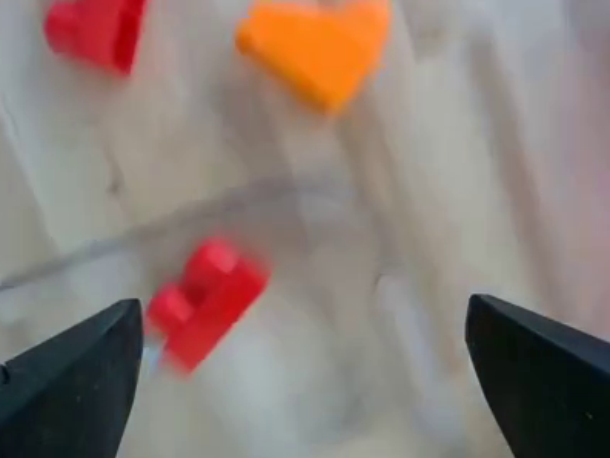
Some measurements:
[INFO] the point at (337, 431) distance from the point at (88, 288) (m): 0.166
[INFO] the point at (346, 401) distance from the point at (567, 2) (m): 0.258
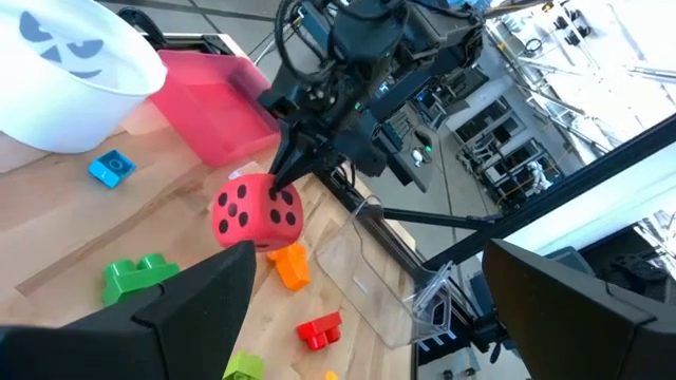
[INFO] the point at (505, 108) distance from the point at (648, 192) (m): 2.079
[INFO] the point at (613, 225) distance from the point at (630, 113) (m): 1.886
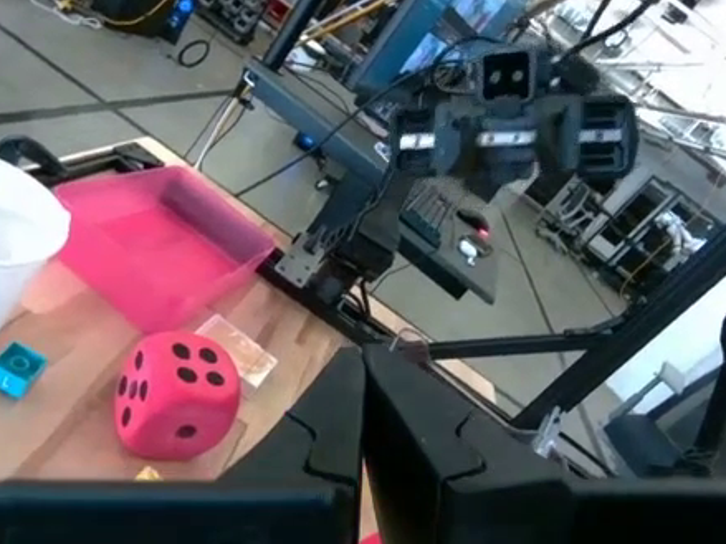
[INFO] the point at (318, 121) distance from the point at (52, 138) (m): 1.895
[INFO] the point at (265, 88) distance from the point at (429, 417) (m): 1.238
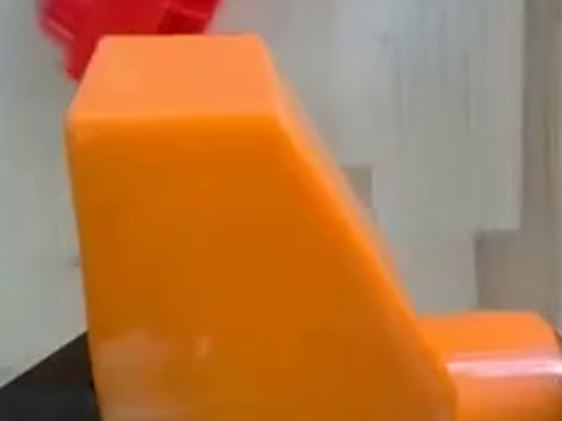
[INFO] the point at (399, 310) distance from the point at (199, 120) (m): 0.027
[INFO] the point at (553, 370) distance from the point at (35, 248) (m): 0.208
